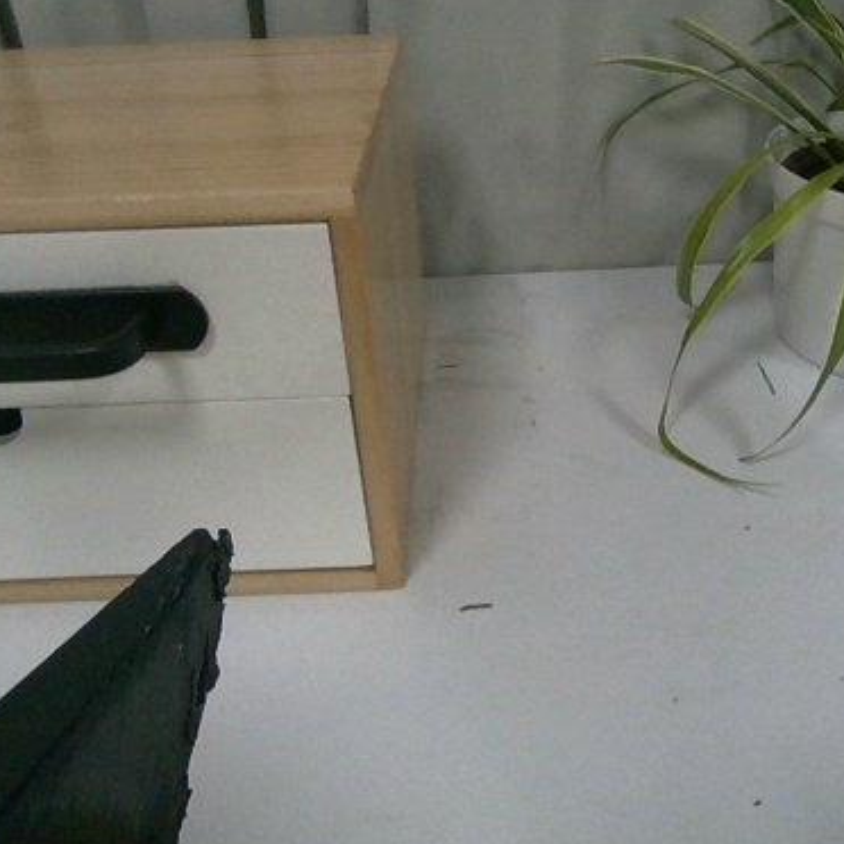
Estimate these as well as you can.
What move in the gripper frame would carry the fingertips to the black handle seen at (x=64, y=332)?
16.8 centimeters to the left; 10.2 centimeters down; 22.0 centimeters forward.
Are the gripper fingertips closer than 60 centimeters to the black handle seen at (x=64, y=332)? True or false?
True.
